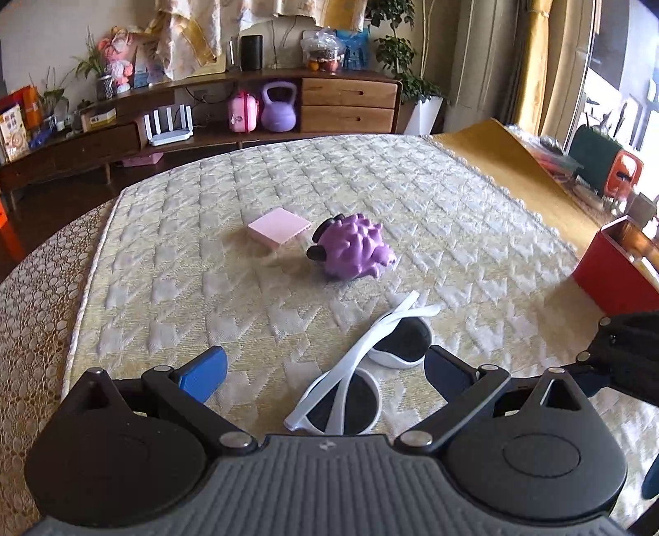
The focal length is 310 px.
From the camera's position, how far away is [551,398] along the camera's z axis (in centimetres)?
7.2

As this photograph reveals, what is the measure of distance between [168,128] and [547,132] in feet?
7.044

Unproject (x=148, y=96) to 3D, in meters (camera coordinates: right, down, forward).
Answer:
(-0.925, -0.926, 1.206)

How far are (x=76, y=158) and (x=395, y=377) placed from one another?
1.850m

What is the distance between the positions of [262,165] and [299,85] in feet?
4.005

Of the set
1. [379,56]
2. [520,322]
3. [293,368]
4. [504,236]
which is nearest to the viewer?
[293,368]

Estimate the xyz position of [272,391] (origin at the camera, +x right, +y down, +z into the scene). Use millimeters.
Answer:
(-31, 68, 168)

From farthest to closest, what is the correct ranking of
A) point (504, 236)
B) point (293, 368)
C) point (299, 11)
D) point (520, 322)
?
point (299, 11) → point (504, 236) → point (520, 322) → point (293, 368)

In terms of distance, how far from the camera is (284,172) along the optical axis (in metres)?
0.371

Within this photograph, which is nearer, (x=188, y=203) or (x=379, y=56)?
(x=188, y=203)

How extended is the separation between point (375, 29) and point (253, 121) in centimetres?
90.3

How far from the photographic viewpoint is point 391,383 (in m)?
0.176

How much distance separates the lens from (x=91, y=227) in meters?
0.282

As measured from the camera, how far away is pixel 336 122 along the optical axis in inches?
56.89

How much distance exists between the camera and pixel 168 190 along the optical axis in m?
0.330

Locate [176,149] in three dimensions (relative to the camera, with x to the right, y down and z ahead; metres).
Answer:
(-0.775, -0.651, 1.372)

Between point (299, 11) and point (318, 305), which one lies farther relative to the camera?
point (299, 11)

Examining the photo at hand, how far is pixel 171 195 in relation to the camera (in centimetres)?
32.3

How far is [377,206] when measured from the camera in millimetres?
322

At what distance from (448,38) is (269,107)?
1138mm

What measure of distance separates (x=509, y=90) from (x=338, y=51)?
963mm

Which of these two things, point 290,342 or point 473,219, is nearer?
point 290,342

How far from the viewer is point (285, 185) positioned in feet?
1.137
